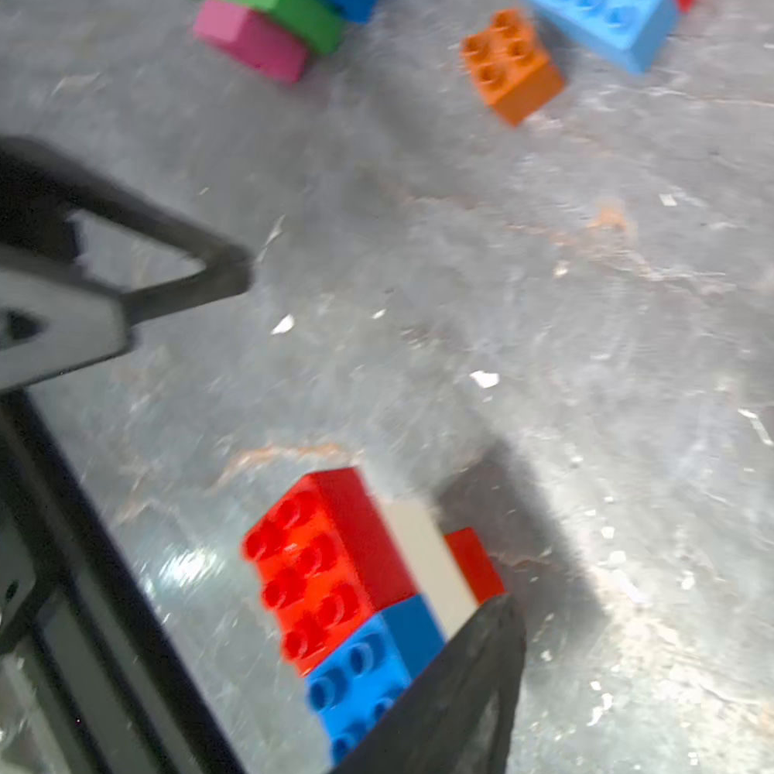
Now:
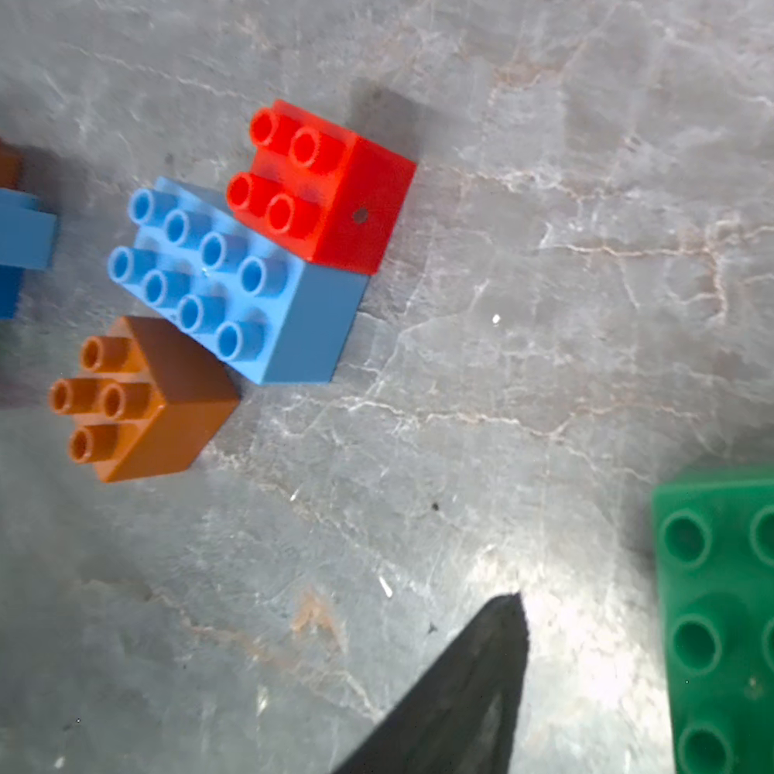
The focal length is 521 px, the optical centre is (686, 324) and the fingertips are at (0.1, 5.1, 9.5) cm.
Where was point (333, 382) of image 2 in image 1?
[645, 77]
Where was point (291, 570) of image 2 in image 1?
[594, 191]
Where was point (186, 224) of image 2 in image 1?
out of view
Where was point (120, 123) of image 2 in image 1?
out of view
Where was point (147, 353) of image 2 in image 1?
[529, 30]
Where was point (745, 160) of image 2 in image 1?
out of view
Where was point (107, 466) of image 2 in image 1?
[496, 94]
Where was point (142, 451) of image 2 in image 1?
[517, 91]
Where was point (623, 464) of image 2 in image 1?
out of view
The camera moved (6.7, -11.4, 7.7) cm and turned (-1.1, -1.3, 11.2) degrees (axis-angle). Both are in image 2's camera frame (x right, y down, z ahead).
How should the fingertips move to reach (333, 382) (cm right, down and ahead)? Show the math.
Match in image 1: (645, 77)
Lens distortion: small, but non-square pixels can throw off triangulation
Depth ≈ 14.8 cm
Right of the camera = (x − centre x) × depth ÷ focal length = (333 − 686) × 14.8 ÷ 521 = -10.0 cm
Down from the camera = (y − centre y) × depth ÷ focal length = (382 − 324) × 14.8 ÷ 521 = 1.6 cm
Offset = (right, down, depth) − fingertips = (-10.0, 1.6, 14.8) − (0.1, 5.1, 9.5) = (-10.1, -3.5, 5.3) cm
Would closing now pinch that exact spot? no
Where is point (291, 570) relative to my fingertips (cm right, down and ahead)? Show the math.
Match in image 1: (594, 191)
Lens distortion: small, but non-square pixels can throw off triangulation
Depth ≈ 14.6 cm
Right of the camera ≈ -11.1 cm
Down from the camera ≈ 6.5 cm
Offset = (right, down, depth) − fingertips = (-11.1, 6.5, 14.6) − (0.1, 5.1, 9.5) = (-11.2, 1.4, 5.1) cm
Would closing now pinch that exact spot? no
